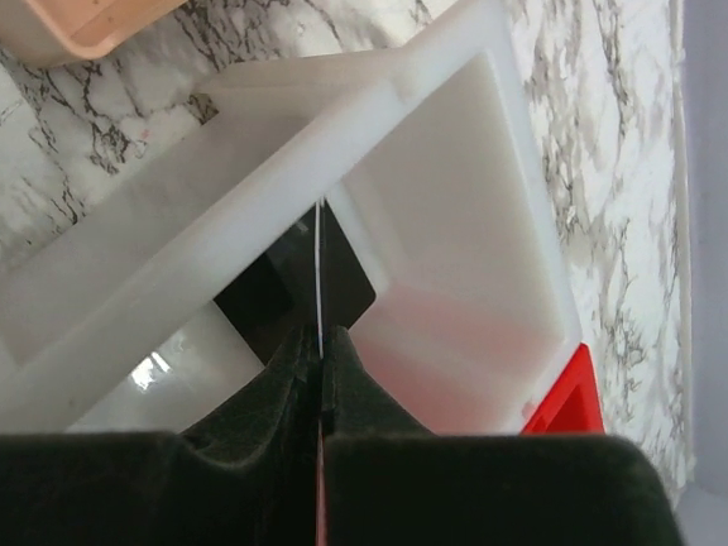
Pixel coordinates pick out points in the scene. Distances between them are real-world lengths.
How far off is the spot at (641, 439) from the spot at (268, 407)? approx. 0.525 m
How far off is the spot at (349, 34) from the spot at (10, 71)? approx. 0.108 m
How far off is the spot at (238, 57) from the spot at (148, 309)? approx. 0.109 m
